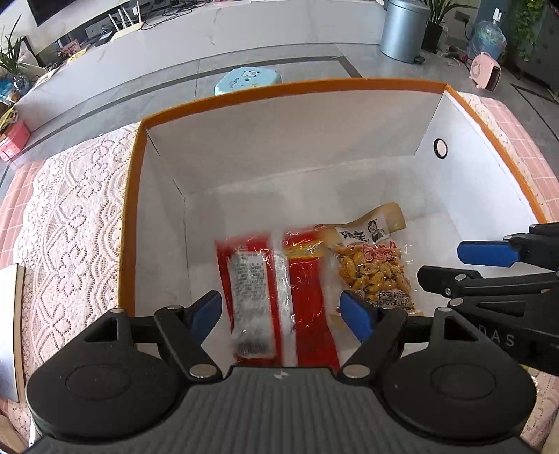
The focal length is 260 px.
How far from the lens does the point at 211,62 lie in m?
1.159

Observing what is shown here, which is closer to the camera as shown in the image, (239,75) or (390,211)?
(390,211)

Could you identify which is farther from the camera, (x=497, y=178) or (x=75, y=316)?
(x=75, y=316)

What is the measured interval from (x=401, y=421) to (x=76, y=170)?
467mm

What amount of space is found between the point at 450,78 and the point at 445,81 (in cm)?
9.9

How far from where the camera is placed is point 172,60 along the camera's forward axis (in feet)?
3.730

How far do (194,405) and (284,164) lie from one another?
0.246 metres

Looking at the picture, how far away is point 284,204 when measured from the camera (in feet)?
0.861

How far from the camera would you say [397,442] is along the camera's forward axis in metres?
0.038

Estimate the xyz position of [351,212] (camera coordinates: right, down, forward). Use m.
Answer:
(0.071, -0.021, 0.256)

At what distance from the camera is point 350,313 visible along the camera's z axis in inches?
4.65

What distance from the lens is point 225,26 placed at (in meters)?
1.038

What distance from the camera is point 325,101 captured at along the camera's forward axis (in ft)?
0.664

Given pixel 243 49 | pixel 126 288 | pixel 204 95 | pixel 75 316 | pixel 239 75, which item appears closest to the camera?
pixel 126 288

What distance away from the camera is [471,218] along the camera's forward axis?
0.713ft

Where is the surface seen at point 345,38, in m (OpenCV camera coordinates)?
(0.382, -1.160, 1.198)

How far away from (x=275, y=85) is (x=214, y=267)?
0.550 ft

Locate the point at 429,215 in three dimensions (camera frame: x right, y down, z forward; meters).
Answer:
(0.163, -0.020, 0.252)

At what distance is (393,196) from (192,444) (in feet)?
0.912

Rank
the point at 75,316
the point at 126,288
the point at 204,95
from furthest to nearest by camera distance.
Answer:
the point at 204,95 > the point at 75,316 > the point at 126,288

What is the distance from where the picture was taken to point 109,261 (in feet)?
0.805

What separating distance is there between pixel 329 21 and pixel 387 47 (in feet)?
1.206

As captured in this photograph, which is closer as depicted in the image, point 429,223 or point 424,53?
point 429,223
